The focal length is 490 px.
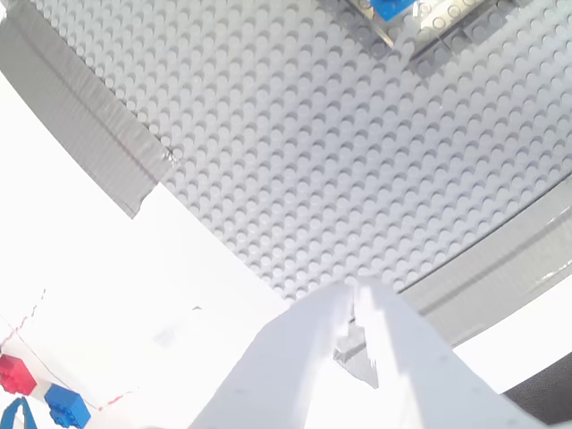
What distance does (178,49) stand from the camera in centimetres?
19.3

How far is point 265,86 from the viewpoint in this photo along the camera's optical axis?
194mm

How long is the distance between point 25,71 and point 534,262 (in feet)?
0.910

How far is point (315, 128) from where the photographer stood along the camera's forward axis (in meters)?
0.198

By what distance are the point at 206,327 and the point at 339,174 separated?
0.122 meters

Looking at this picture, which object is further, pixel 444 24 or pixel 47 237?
pixel 47 237

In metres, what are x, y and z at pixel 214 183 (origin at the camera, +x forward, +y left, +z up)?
(0.219, 0.045, 0.006)

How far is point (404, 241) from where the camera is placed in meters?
0.212

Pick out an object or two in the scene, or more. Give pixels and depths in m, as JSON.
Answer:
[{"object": "silver tape strip", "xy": [81, 117], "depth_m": 0.217}]

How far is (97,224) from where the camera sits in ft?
0.800

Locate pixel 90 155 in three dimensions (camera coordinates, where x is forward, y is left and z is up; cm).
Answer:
(22.5, 11.4, 2.0)

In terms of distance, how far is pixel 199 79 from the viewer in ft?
0.647

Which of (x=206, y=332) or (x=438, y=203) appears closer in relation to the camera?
(x=438, y=203)

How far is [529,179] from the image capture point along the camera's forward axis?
18.9cm

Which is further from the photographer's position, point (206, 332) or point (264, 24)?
point (206, 332)

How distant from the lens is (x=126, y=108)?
0.209m

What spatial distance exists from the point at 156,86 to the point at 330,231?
0.332 feet

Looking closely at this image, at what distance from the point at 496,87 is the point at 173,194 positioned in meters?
0.152
